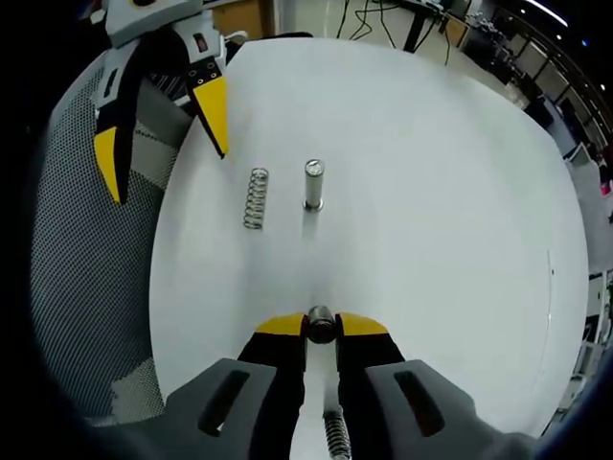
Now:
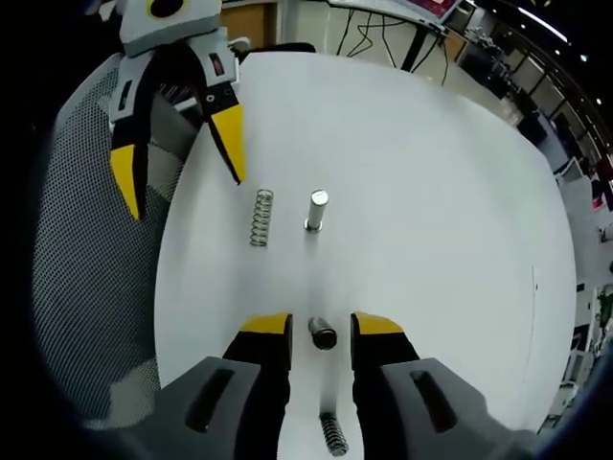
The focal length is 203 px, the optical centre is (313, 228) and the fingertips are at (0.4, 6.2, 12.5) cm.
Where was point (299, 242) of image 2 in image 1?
[297, 223]
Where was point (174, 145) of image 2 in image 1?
[169, 135]
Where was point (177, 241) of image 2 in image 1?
[170, 231]
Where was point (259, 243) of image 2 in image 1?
[253, 225]
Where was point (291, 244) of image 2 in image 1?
[289, 226]
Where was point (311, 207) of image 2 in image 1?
[307, 180]
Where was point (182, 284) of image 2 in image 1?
[175, 275]
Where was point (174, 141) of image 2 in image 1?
[169, 131]
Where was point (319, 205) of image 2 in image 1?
[314, 176]
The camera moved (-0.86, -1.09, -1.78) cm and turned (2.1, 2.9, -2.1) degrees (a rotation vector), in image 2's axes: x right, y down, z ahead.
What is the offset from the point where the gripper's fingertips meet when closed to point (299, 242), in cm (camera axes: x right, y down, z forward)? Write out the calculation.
Same point in image 1: (297, 223)
Lens distortion: small
Corrected for the turn = (297, 223) rotated by (-2.1, -2.9, 2.1) degrees = (287, 230)
Shift in x = 287 − 299 = -12 px
Pixels from centre = 287 − 313 = -26 px
Depth = (focal length × move right − pixels from centre × move ahead) ÷ shift = (203 × (-0.86) − (-26) × (-1.78)) ÷ (-12) = (-174.58 − 46.28) ÷ (-12) = -220.86 ÷ (-12) = 18.4 cm
Right of the camera = (x − centre x) × depth ÷ focal length = (299 − 313) × 18.4 ÷ 203 = -1.3 cm
Down from the camera = (y − centre y) × depth ÷ focal length = (242 − 228) × 18.4 ÷ 203 = 1.3 cm
Offset = (right, down, depth) − fingertips = (-1.3, 1.3, 18.4) − (0.4, 6.2, 12.5) = (-1.7, -4.9, 5.9) cm
Is that point where the fingertips would close? no
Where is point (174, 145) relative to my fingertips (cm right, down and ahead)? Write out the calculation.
Same point in image 1: (169, 135)
Lens distortion: too large to triangulate
Depth ≈ 20.3 cm
Right of the camera ≈ -18.0 cm
Down from the camera ≈ -10.8 cm
Offset = (right, down, depth) − fingertips = (-18.0, -10.8, 20.3) − (0.4, 6.2, 12.5) = (-18.4, -17.0, 7.8) cm
Is that point where the fingertips would close? no
